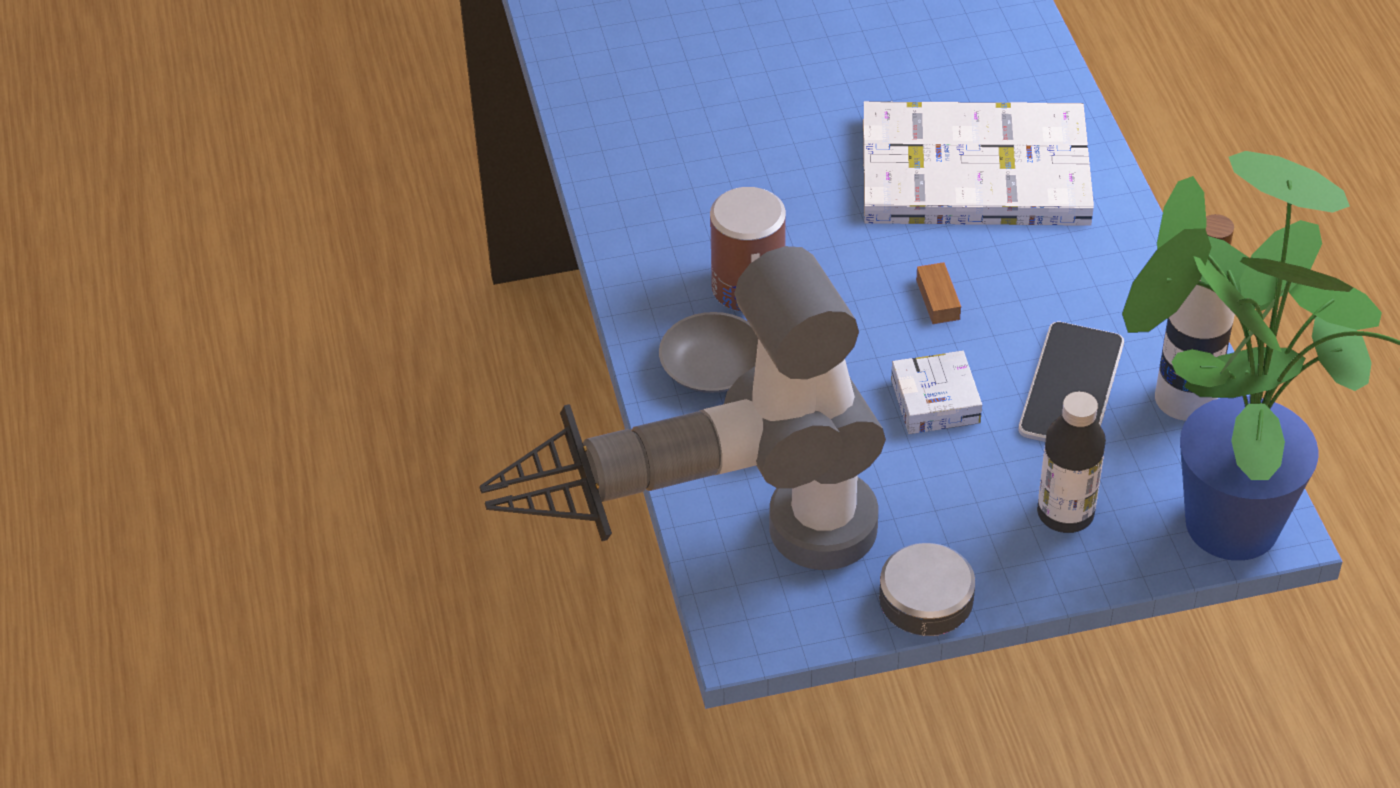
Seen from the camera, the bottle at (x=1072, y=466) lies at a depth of 2.28 m.
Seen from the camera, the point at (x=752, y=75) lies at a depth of 2.79 m.
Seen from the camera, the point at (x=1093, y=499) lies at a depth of 2.33 m.
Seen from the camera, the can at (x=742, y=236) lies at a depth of 2.47 m.
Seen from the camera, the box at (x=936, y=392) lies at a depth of 2.44 m.
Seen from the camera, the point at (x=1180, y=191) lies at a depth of 2.19 m.
